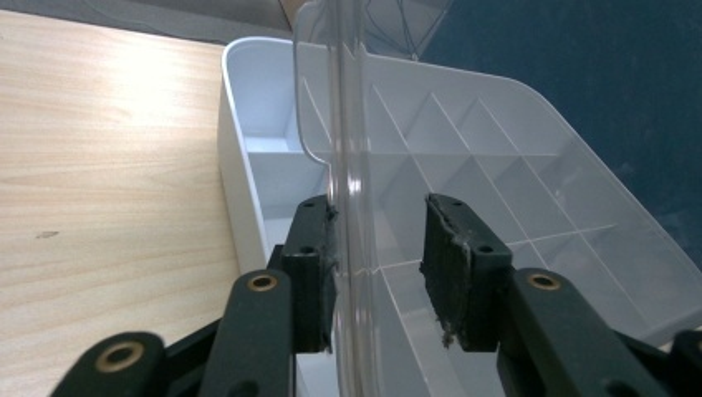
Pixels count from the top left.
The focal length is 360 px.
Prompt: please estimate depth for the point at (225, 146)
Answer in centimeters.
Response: 21.3 cm or so.

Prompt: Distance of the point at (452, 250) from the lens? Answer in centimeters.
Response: Its depth is about 8.3 cm.

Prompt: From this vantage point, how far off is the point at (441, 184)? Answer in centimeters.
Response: I'd say 27.7 cm.

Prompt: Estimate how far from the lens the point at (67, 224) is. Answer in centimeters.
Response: I'd say 19.3 cm.

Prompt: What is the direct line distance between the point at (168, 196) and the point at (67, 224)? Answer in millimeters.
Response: 53 mm

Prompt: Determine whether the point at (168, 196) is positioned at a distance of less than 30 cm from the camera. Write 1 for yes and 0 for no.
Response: 1

